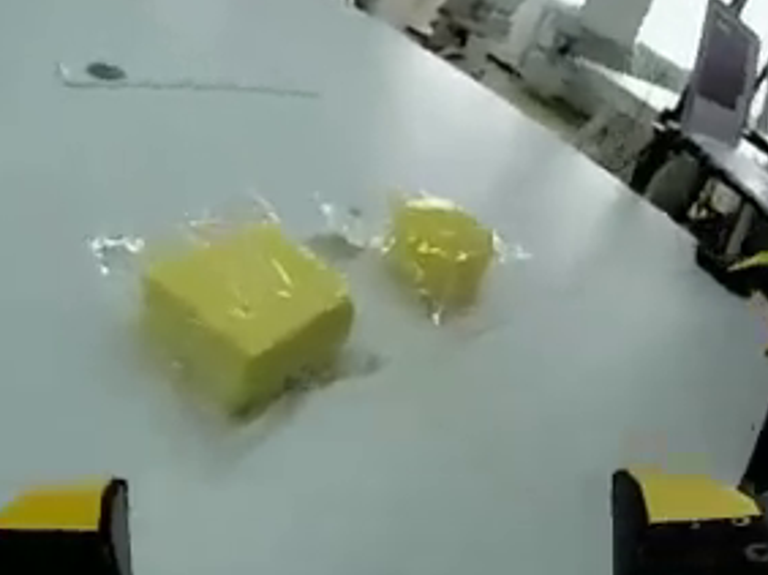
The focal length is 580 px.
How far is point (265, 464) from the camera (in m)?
0.23
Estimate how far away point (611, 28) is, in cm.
461.4
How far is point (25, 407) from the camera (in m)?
0.20
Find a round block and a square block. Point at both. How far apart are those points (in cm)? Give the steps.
Round block: pixel (442, 252), depth ~ 38.1 cm
Square block: pixel (246, 314), depth ~ 25.4 cm
Offset in the image plane ~ 10.5 cm
Depth offset = 38.1 - 25.4 = 12.7 cm
Distance = sqrt(offset in the image plane**2 + depth offset**2) = sqrt(10.5**2 + 12.7**2) = 16.5 cm
